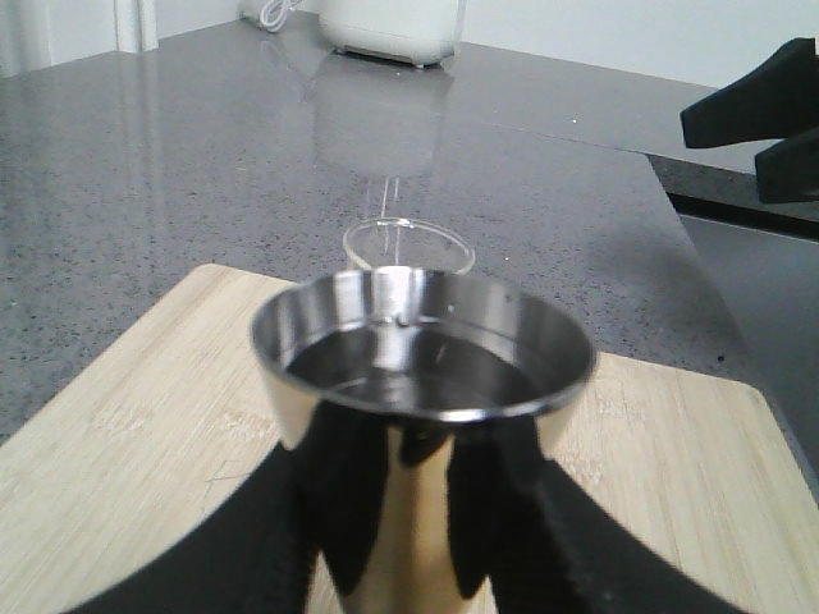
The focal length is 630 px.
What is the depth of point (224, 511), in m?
0.08
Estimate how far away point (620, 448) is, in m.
0.25
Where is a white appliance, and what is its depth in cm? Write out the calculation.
Pixel: (416, 32)
Opposite edges: (324, 33), (460, 33)
Size in pixels = 460 - 324 = 136 px
Real size ≈ 19.7 cm
Depth = focal length × real size / size in pixels = 630 × 19.7 / 136 = 91.3 cm
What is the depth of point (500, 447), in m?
0.07
